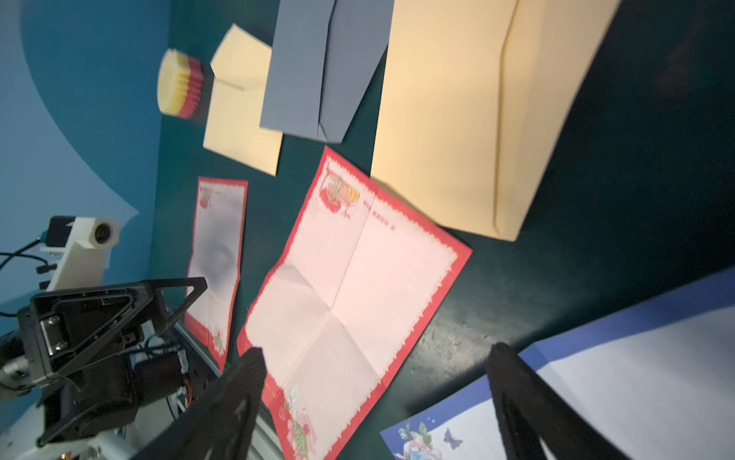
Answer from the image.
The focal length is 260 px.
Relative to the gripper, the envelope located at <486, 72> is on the right.
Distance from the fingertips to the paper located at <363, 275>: 0.13 m.
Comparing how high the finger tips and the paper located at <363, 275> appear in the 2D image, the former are lower.
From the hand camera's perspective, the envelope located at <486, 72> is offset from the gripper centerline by 0.09 m up.
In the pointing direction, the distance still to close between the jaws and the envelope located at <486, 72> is 0.13 m.
